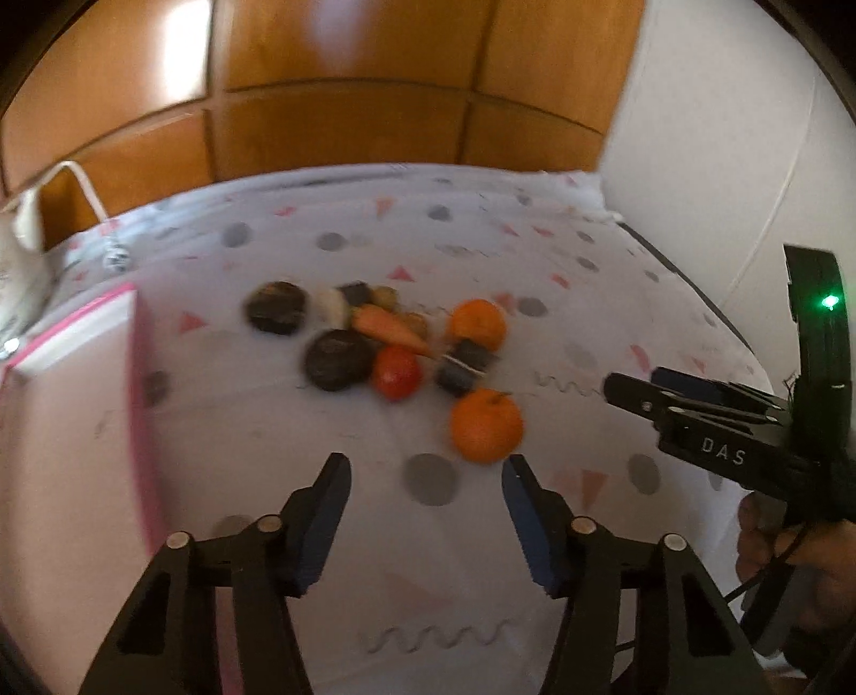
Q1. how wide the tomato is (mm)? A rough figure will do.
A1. Roughly 29 mm.

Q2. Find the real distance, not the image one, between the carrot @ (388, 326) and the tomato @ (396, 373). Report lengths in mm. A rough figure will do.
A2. Roughly 33 mm.

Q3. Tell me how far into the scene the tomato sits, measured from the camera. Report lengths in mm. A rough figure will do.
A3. Roughly 182 mm.

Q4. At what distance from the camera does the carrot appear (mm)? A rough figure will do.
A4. Roughly 198 mm.

